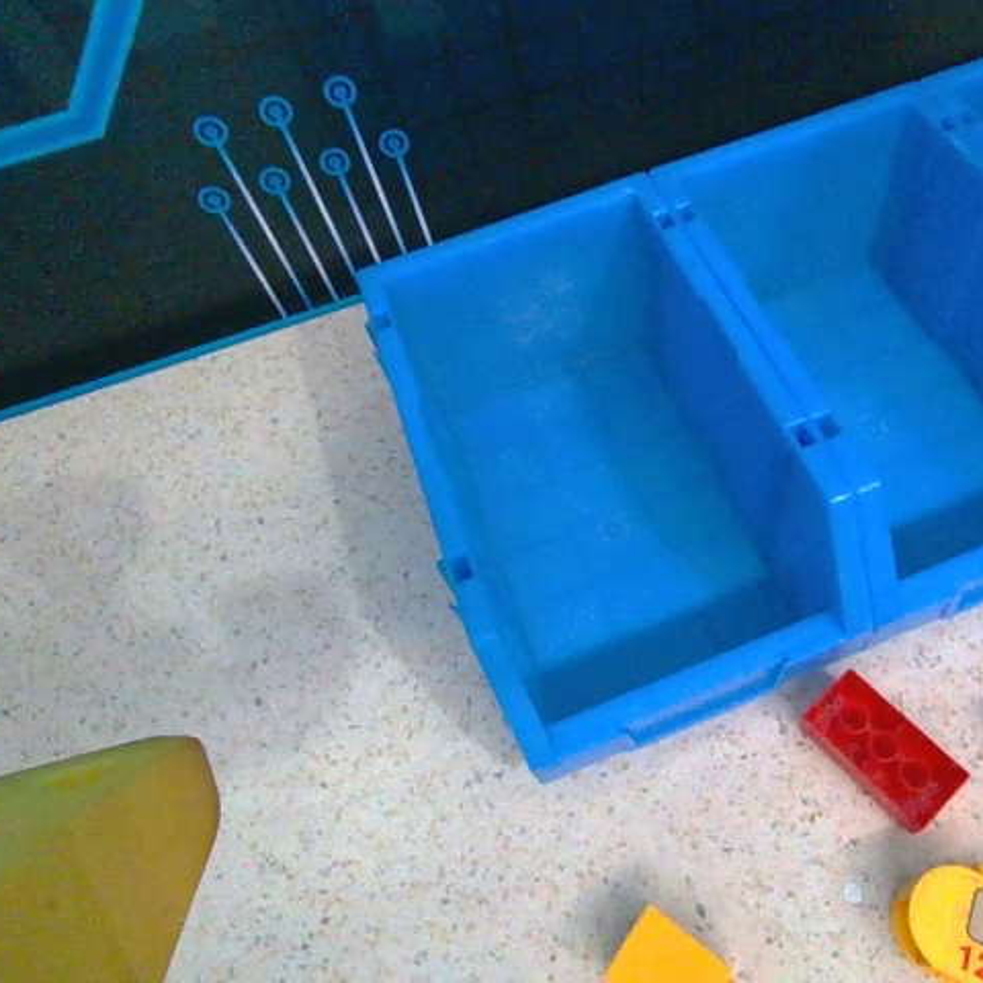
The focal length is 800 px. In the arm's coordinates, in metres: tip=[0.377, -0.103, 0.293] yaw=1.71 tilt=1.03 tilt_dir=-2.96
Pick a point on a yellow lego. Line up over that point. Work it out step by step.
Yellow lego: at (660, 953)
Going straight down, the gripper lands at: (655, 920)
Gap right in the picture ≈ 0.002 m
Gap up in the picture ≈ -0.010 m
Picture right, in the arm's axes = (cos(yaw), sin(yaw)) = (cos(1.71), sin(1.71)) = (-0.139, 0.990)
Picture up, in the arm's axes = (-sin(yaw), cos(yaw)) = (-0.990, -0.139)
Move = gap right × picture right + gap up × picture up = 0.002 × (-0.139, 0.990) + (-0.010) × (-0.990, -0.139) = (0.010, 0.003) m
New position = tip + move = (0.377, -0.103) + (0.010, 0.003) = (0.387, -0.100) m
Length of the move = √(0.010² + 0.003²) = 0.010 m
Lined up before the move (within 0.02 m)? 0.010 < 0.02, so yes
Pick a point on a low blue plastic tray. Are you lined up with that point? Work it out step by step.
Low blue plastic tray: at (754, 408)
Going straight down, the gripper lands at: (655, 920)
Gap right in the picture ≈ 0.049 m
Gap up in the picture ≈ 0.191 m
Picture right, in the arm's axes = (cos(yaw), sin(yaw)) = (cos(1.71), sin(1.71)) = (-0.139, 0.990)
Picture up, in the arm's axes = (-sin(yaw), cos(yaw)) = (-0.990, -0.139)
Move = gap right × picture right + gap up × picture up = 0.049 × (-0.139, 0.990) + 0.191 × (-0.990, -0.139) = (-0.196, 0.022) m
New position = tip + move = (0.377, -0.103) + (-0.196, 0.022) = (0.181, -0.081) m
Length of the move = √((-0.196)² + 0.022²) = 0.197 m
Lined up (within 0.02 m)? 0.197 ≥ 0.02, so no
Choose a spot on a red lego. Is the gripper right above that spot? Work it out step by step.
Red lego: at (861, 728)
Going straight down, the gripper lands at: (655, 920)
Gap right in the picture ≈ 0.091 m
Gap up in the picture ≈ 0.076 m
Picture right, in the arm's axes = (cos(yaw), sin(yaw)) = (cos(1.71), sin(1.71)) = (-0.139, 0.990)
Picture up, in the arm's axes = (-sin(yaw), cos(yaw)) = (-0.990, -0.139)
Move = gap right × picture right + gap up × picture up = 0.091 × (-0.139, 0.990) + 0.076 × (-0.990, -0.139) = (-0.088, 0.080) m
New position = tip + move = (0.377, -0.103) + (-0.088, 0.080) = (0.289, -0.023) m
Length of the move = √((-0.088)² + 0.080²) = 0.119 m
Lined up (within 0.02 m)? 0.119 ≥ 0.02, so no
